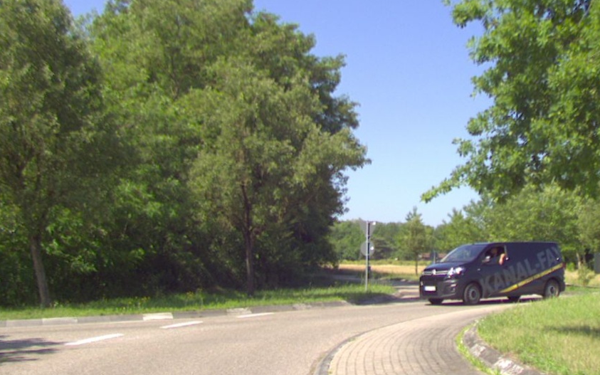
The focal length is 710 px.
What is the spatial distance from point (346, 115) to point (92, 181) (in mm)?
20353

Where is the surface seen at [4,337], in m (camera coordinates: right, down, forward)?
(-5.80, 2.89, 14.09)

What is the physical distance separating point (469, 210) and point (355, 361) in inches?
1808

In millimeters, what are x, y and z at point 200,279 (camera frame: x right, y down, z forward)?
(-3964, 3580, 28464)

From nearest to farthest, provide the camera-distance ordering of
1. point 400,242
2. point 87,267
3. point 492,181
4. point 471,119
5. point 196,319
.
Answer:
point 471,119, point 492,181, point 196,319, point 87,267, point 400,242

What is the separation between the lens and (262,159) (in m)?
22.7

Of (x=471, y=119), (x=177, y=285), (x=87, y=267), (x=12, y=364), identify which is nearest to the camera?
(x=471, y=119)

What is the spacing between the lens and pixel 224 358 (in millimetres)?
10541

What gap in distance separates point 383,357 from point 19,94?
481 inches

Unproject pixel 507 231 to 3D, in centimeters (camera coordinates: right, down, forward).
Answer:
(1273, 265, 4301)

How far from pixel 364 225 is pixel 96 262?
33.6 ft

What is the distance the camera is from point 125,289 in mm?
25348

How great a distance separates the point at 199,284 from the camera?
27838mm

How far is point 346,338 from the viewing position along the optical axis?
1305 centimetres

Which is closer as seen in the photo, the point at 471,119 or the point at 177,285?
the point at 471,119

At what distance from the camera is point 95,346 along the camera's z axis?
1232cm

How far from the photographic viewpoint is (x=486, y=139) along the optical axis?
9.38 m

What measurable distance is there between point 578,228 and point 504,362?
38383mm

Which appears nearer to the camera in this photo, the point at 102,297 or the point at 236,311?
the point at 236,311

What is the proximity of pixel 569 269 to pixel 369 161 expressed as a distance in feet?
23.7

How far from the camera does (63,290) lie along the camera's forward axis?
78.1 ft

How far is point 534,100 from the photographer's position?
9023mm
